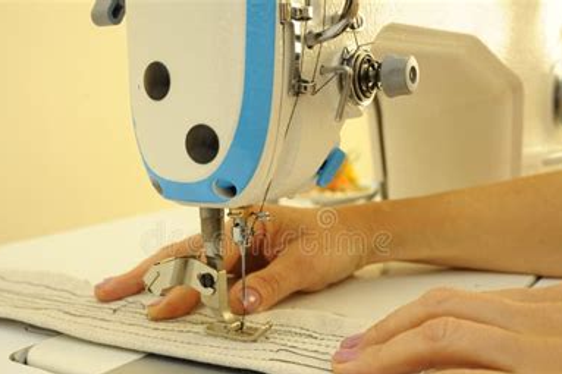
Operator: width check, the presser foot at column 207, row 292 vs 0.045 m: is it wider
Return a boolean.
Robot: false
Operator: longest dimension the presser foot at column 207, row 292
Report lengths in metres.
Robot: about 0.049 m
